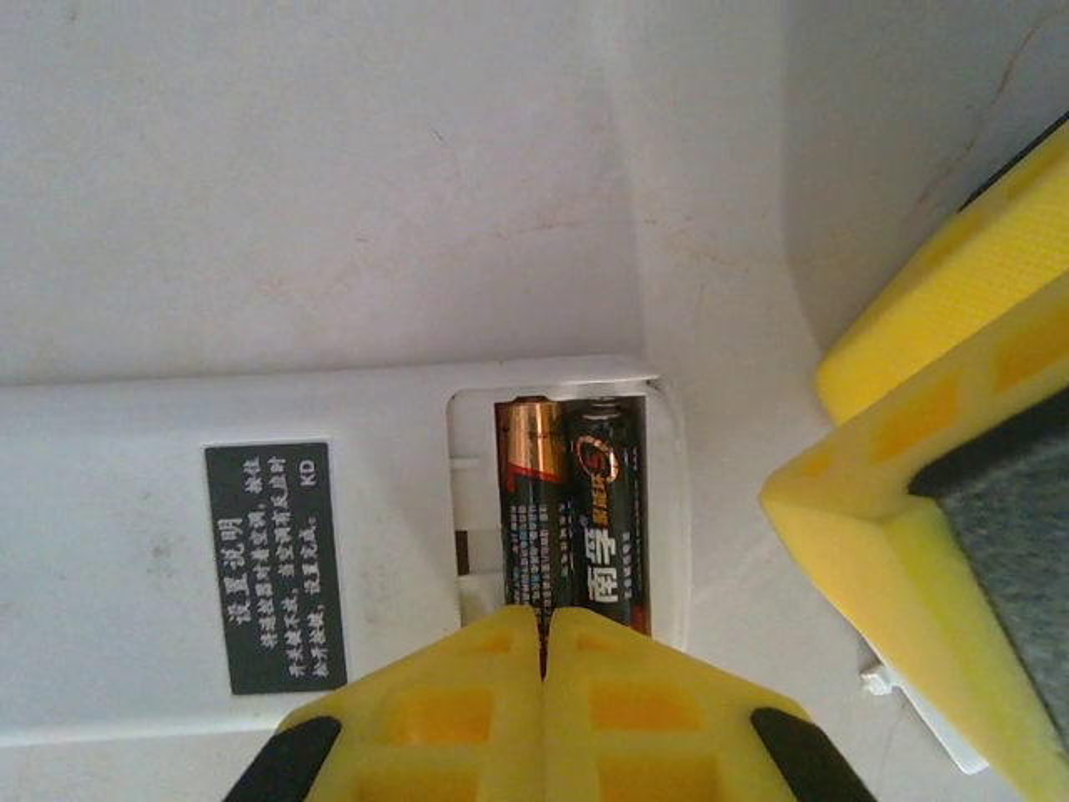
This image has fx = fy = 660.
Which half of the photo could be discarded by mistake without losing the white remote control, left or right? Answer: right
Would turning the camera right reduce the error in centring the white remote control? Answer: no
